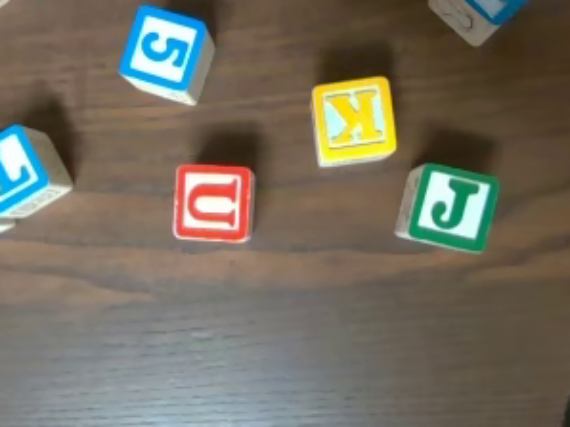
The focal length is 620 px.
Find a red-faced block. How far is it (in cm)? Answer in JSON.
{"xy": [213, 207], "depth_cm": 25.2}
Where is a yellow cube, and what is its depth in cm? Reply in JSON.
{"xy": [352, 106], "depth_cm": 24.4}
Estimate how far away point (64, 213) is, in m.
0.291
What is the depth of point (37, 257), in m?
0.294
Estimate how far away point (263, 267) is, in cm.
28.1
